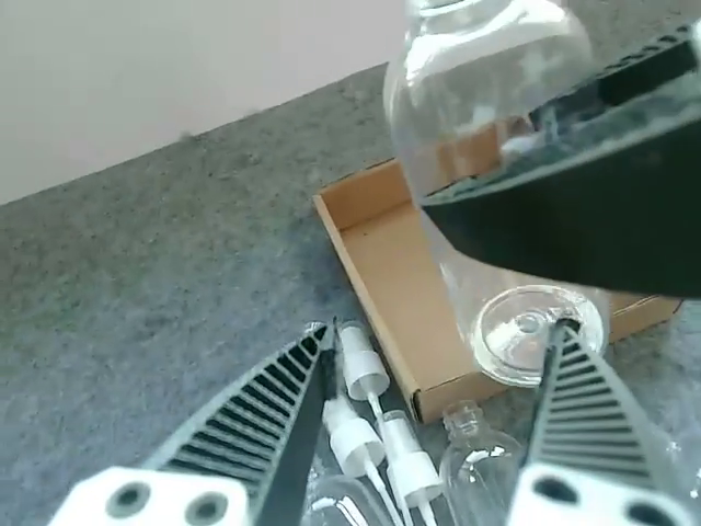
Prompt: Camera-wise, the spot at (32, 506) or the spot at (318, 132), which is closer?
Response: the spot at (32, 506)

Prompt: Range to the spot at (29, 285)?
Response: 0.378 metres

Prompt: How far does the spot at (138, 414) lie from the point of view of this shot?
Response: 0.292 metres

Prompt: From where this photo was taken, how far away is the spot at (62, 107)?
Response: 0.412 metres

